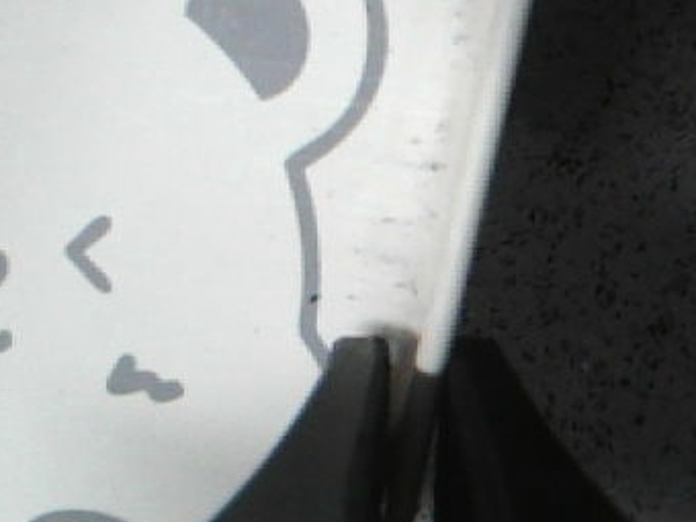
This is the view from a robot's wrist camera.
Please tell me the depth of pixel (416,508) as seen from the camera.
0.13 meters
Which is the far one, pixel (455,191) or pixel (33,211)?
Pixel (455,191)
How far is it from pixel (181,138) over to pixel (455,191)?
0.04 meters
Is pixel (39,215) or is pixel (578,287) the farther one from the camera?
Pixel (578,287)
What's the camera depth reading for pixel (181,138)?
0.11 meters
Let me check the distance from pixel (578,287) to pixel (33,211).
0.11 meters
